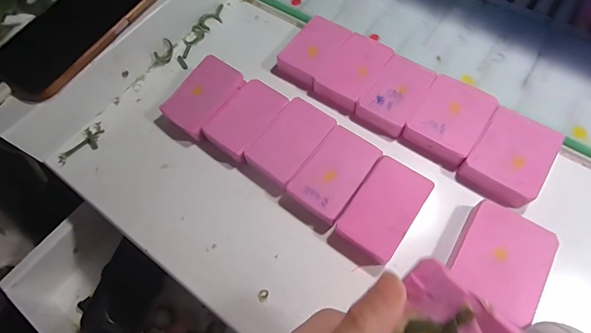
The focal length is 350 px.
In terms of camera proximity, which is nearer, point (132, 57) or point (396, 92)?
point (396, 92)

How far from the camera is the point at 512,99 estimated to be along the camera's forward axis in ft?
0.952

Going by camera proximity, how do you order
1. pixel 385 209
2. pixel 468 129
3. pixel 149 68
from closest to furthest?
pixel 385 209 < pixel 468 129 < pixel 149 68

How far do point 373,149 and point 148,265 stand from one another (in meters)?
0.238

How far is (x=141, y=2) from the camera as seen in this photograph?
306 mm

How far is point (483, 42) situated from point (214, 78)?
0.831 feet

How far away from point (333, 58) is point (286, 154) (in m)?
0.106

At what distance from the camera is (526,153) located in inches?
10.23

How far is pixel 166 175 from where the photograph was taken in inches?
11.60

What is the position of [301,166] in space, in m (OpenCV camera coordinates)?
(0.005, 0.000, 0.267)

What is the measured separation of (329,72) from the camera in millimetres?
305

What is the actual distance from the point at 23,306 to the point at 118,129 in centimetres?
18.0

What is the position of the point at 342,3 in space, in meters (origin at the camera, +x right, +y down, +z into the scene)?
(0.050, -0.172, 0.360)

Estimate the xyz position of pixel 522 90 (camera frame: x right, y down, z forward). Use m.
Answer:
(0.197, -0.066, 0.295)

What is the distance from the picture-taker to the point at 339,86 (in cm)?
29.9

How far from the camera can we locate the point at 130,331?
0.330m

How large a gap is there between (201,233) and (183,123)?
0.092m

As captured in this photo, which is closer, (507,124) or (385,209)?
(385,209)

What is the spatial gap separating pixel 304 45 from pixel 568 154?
9.53 inches

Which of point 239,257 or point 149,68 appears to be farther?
point 149,68

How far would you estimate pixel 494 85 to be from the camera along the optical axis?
0.298 meters

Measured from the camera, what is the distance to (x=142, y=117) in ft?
1.053

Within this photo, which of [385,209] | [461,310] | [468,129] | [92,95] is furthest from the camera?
[92,95]
